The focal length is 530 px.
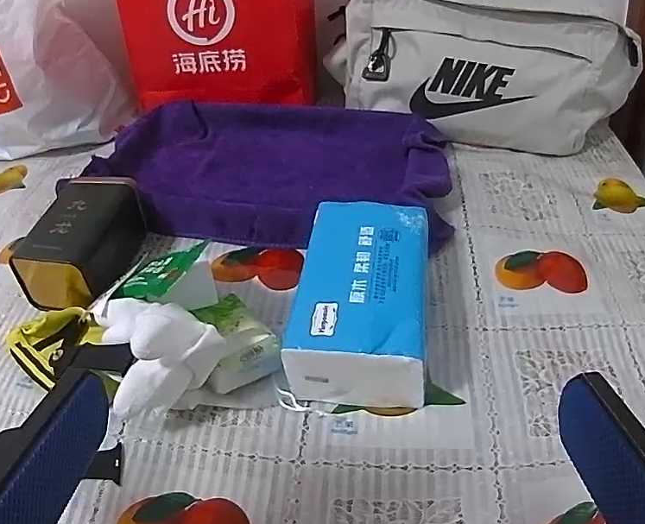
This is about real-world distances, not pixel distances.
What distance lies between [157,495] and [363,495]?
4.98 inches

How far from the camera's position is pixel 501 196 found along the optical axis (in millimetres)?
516

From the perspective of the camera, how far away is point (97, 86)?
24.10 inches

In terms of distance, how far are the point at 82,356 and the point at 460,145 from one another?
18.26 inches

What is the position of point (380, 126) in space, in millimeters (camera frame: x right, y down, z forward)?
(66, -155, 594)

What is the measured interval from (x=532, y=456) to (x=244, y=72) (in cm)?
51.8

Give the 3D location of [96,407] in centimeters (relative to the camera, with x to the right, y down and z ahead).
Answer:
(-4.8, 3.2, 10.4)

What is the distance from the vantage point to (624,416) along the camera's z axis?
8.5 centimetres

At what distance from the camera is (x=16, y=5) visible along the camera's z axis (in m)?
0.487

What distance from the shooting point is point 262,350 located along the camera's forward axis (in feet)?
1.151

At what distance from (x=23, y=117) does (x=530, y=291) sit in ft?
1.978

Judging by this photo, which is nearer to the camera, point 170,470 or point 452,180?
point 170,470

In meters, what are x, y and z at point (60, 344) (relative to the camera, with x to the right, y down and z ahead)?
(-0.204, 0.067, 0.375)

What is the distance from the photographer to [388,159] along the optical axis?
22.16 inches

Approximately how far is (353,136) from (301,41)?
0.431 feet

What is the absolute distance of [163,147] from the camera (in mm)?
617

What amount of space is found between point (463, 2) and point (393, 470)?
1.612ft

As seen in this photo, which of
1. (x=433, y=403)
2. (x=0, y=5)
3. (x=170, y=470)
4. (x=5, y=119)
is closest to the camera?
(x=170, y=470)

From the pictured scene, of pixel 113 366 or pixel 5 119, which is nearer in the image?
pixel 113 366

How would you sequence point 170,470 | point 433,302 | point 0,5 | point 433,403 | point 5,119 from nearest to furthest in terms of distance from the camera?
point 170,470 < point 433,403 < point 433,302 < point 0,5 < point 5,119

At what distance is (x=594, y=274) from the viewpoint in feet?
1.381

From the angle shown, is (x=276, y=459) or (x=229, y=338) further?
(x=229, y=338)

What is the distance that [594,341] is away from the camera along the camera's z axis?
0.368m
